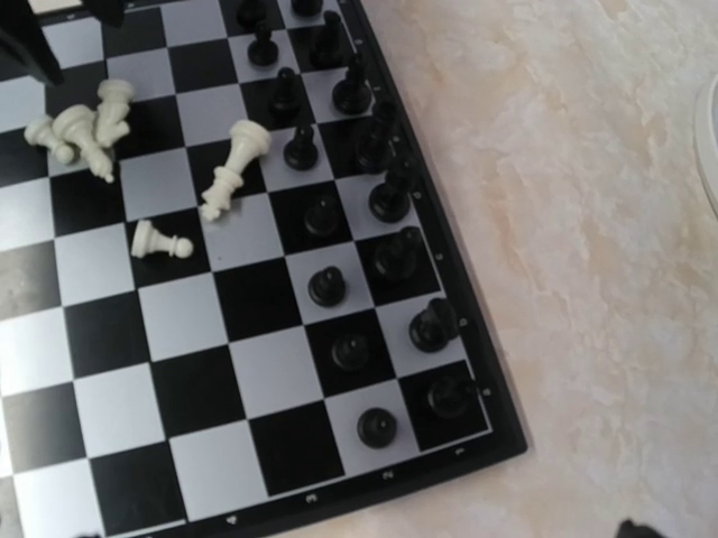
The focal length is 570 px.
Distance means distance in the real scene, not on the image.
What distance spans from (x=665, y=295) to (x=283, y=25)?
25.3cm

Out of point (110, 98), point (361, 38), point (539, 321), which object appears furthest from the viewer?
point (361, 38)

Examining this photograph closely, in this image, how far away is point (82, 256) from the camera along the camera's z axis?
230 mm

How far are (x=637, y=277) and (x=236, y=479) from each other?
0.743 feet

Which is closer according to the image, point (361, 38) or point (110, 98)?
point (110, 98)

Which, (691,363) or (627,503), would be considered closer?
(627,503)

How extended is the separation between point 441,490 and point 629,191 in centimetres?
19.9

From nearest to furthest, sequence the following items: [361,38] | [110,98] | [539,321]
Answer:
1. [110,98]
2. [539,321]
3. [361,38]

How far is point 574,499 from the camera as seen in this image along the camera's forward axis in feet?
0.798

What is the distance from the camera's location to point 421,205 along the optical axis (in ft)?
0.864

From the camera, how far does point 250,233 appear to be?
0.245m

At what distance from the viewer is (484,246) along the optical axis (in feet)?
0.920

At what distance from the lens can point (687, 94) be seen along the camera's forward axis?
34.7 centimetres

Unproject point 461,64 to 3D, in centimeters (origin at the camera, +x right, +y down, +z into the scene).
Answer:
(6.3, -12.0, 32.0)

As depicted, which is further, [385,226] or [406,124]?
[406,124]

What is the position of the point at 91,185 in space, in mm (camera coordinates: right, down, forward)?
(-118, -38, 242)

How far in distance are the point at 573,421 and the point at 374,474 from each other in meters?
0.103

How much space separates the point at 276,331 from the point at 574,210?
174mm

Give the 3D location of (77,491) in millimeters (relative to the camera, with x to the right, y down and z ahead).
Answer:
(-106, 85, 199)

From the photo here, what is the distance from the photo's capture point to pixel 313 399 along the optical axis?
225 mm

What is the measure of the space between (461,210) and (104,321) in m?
0.176

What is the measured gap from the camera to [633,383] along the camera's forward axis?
26.7 centimetres

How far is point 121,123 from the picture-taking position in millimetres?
247
